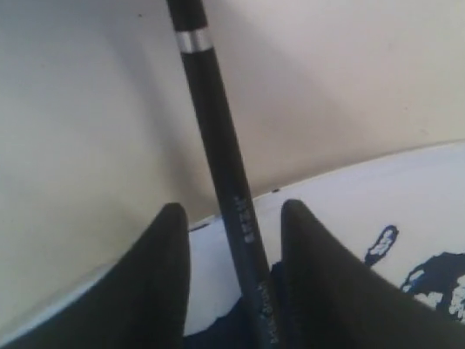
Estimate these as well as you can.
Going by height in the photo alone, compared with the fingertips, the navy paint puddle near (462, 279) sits lower.
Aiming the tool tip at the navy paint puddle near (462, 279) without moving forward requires 10.6 cm to the right and 6.2 cm down.
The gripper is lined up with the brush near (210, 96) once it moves 0.6 cm to the left and 3.7 cm up.
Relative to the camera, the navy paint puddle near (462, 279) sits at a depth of 19.6 cm.
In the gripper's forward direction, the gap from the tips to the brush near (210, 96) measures 1.7 cm.
